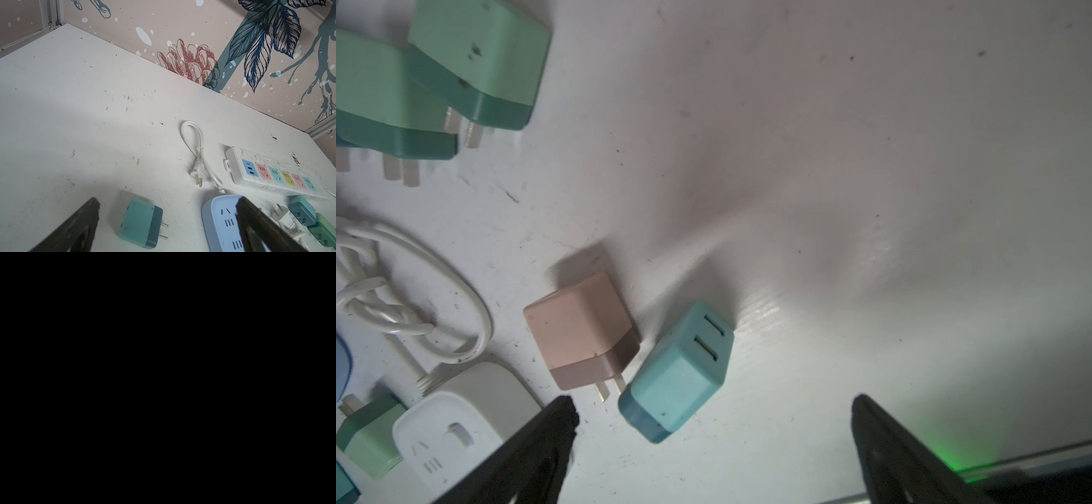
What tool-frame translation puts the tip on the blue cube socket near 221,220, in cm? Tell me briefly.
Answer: 8.3 centimetres right, 12.9 centimetres down and 6.6 centimetres forward to reach the blue cube socket near 221,220.
